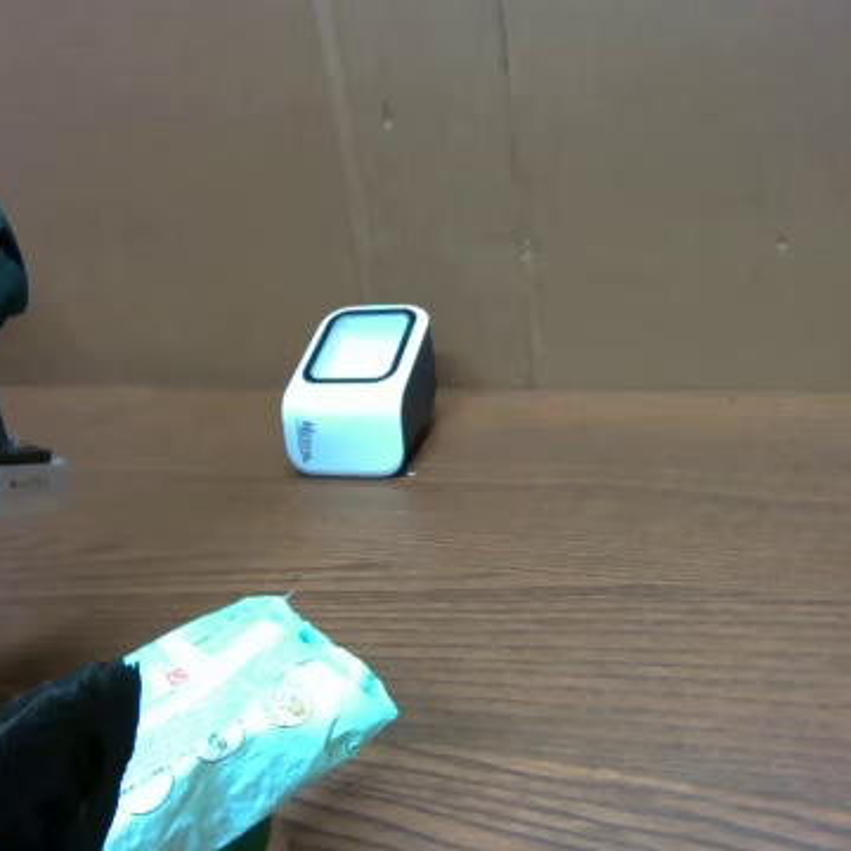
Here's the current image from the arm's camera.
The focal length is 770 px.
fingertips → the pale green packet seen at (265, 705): 0.143m
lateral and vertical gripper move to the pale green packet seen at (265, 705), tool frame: left by 0.067m, down by 0.090m
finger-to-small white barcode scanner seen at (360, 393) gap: 0.441m
